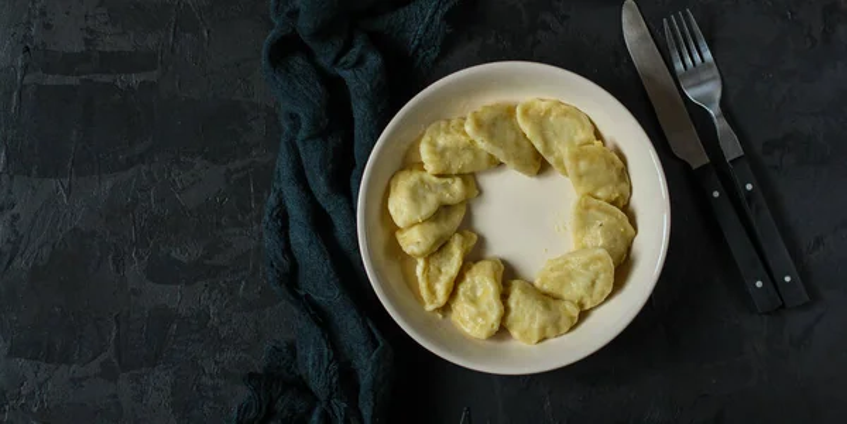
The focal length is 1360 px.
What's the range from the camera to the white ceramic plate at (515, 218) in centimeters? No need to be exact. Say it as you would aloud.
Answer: Ninety-four centimetres.
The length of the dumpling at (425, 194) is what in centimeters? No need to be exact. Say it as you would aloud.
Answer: Six centimetres.
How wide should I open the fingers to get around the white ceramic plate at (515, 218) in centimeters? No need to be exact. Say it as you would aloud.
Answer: Twenty-one centimetres.
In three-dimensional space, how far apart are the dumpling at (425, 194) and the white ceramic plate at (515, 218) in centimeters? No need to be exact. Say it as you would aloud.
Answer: Seven centimetres.
